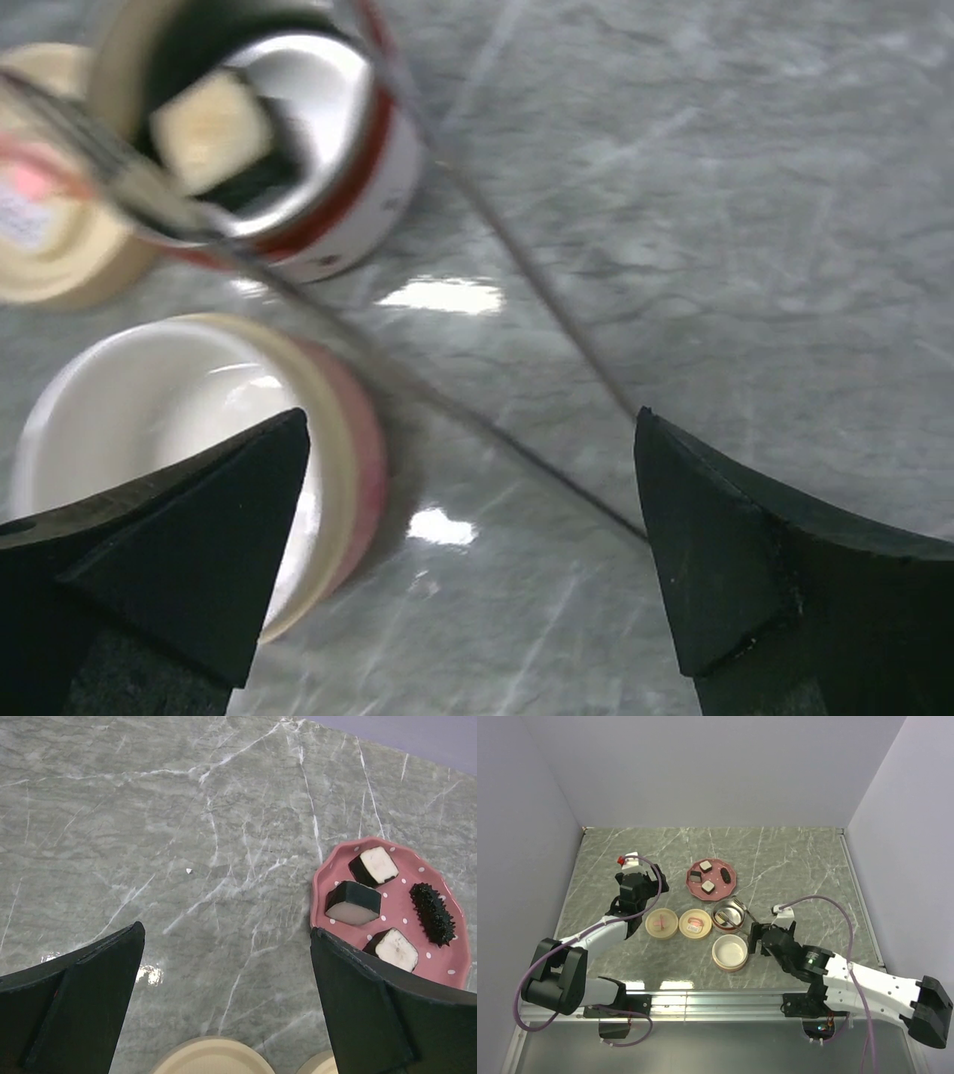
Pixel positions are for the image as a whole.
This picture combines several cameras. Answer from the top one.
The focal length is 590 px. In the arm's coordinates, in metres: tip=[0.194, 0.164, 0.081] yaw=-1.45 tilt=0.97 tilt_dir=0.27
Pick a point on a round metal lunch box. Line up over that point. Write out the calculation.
Round metal lunch box: pixel (352, 182)
Where the gripper would land: (518, 419)
Gap right in the image ≈ -0.046 m
Gap up in the image ≈ 0.077 m
Image right, in the arm's axes = (cos(yaw), sin(yaw)) = (cos(-1.45), sin(-1.45)) = (0.121, -0.993)
Image up, in the arm's axes = (-sin(yaw), cos(yaw)) = (0.993, 0.121)
Move = gap right × image right + gap up × image up = -0.046 × (0.121, -0.993) + 0.077 × (0.993, 0.121) = (0.071, 0.055) m
Goal = tip + move = (0.194, 0.164) + (0.071, 0.055) = (0.265, 0.219) m
Length of the move = √(0.071² + 0.055²) = 0.090 m
Lined up to begin with (within 0.02 m)? 0.090 ≥ 0.02, so no
